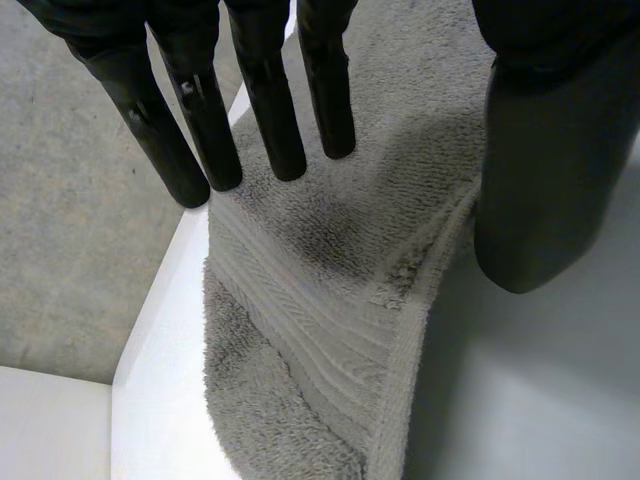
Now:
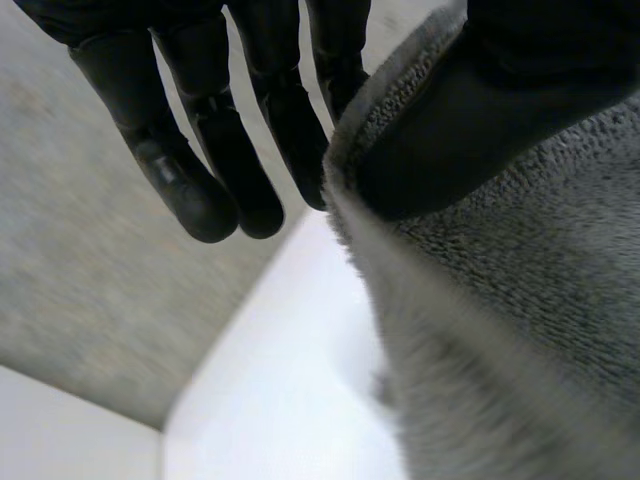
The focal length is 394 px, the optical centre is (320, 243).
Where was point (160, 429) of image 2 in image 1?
[111, 384]
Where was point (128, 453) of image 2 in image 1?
[76, 405]
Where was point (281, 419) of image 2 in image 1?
[177, 339]
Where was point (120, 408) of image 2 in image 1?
[66, 372]
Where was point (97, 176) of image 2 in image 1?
out of view
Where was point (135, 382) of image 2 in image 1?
[75, 347]
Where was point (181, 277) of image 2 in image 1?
[96, 244]
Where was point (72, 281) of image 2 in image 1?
out of view
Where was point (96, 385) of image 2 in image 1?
[37, 356]
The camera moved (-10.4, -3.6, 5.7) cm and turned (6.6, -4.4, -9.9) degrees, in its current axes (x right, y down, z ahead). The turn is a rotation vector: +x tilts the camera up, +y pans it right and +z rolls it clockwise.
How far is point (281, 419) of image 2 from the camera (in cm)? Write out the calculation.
Same point in image 1: (177, 339)
Lens distortion: small
Without the rotation = (177, 339) rotated by (-6.6, 4.4, 9.9) degrees = (188, 361)
Parallax in x = 188 - 281 = -93 px
Pixels from centre = 188 - 320 = -132 px
Depth = (focal length · move right - pixels from centre · move ahead) / parallax = (394 · (-10.4) - (-132) · 5.7) / (-93) = (-4097.6 - (-752.4)) / (-93) = -3345.2 / (-93) = 36.0 cm
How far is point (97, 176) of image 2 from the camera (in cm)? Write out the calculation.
Same point in image 1: out of view, so can't triangulate
Depth by eye ≈ 54.9 cm
